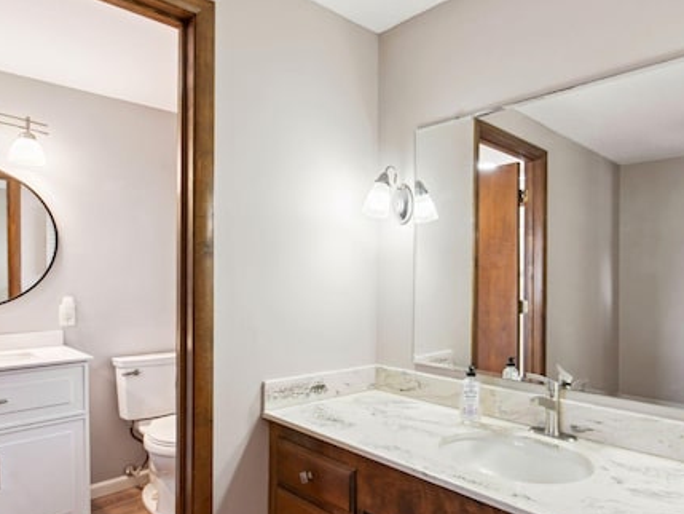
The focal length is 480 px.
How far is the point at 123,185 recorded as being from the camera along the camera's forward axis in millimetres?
3148

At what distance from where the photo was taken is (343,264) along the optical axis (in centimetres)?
199

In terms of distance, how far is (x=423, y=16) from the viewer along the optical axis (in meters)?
1.91

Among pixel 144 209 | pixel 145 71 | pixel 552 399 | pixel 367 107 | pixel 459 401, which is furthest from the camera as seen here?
pixel 144 209

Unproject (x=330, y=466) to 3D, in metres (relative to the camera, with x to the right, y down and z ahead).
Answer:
(-0.03, 0.65, 1.47)

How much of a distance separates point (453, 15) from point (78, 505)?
278 centimetres

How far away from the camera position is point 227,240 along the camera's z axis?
1.70m

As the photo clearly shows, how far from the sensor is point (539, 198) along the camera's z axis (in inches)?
61.5

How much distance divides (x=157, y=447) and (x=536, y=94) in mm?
2454

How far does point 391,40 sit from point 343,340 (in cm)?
131

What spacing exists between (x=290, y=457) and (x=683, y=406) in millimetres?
1224

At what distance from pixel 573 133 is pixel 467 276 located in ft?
2.08

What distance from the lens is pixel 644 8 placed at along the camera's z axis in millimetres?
1265

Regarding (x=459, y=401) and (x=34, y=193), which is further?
(x=34, y=193)

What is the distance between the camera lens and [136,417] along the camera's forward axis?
116 inches

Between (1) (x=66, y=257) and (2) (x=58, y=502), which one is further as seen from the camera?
(1) (x=66, y=257)

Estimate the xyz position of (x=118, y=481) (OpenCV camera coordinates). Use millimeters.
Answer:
(-1323, 1355, 3046)

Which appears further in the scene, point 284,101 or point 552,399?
point 284,101

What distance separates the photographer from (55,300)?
291cm

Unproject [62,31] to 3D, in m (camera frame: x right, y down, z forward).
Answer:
(-1.22, -1.00, 2.30)

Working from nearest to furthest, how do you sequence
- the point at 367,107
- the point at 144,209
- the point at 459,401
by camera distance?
the point at 459,401 → the point at 367,107 → the point at 144,209

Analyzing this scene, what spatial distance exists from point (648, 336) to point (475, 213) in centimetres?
72

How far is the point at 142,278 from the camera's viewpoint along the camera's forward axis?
3213 millimetres
